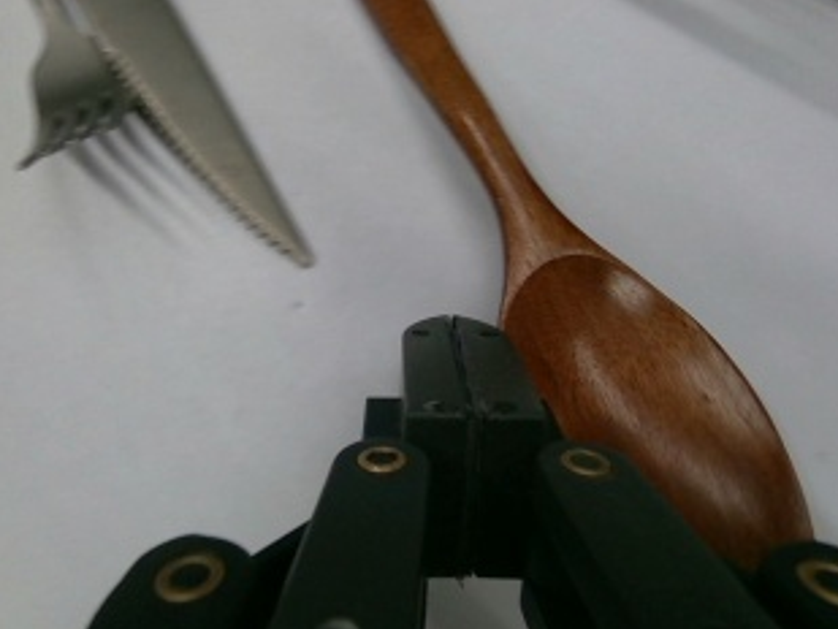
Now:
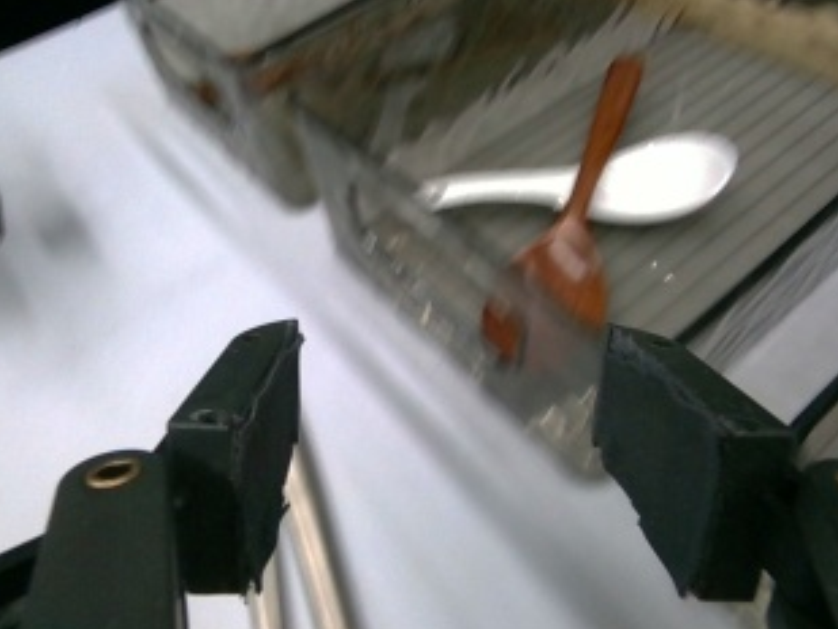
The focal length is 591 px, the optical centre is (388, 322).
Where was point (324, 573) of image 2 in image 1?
out of view
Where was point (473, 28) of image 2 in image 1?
out of view
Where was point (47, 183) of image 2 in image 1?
out of view
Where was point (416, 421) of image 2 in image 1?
out of view
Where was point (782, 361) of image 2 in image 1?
out of view
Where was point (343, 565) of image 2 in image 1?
out of view
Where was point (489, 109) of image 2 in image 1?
out of view
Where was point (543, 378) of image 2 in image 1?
out of view
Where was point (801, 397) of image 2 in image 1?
out of view
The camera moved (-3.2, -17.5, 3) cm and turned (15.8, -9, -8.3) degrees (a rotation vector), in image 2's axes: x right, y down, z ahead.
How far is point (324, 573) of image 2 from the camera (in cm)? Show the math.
Same point in image 1: out of view, so can't triangulate
Depth: about 18.4 cm
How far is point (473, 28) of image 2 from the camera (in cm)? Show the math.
Same point in image 1: out of view, so can't triangulate
Depth: about 27.8 cm
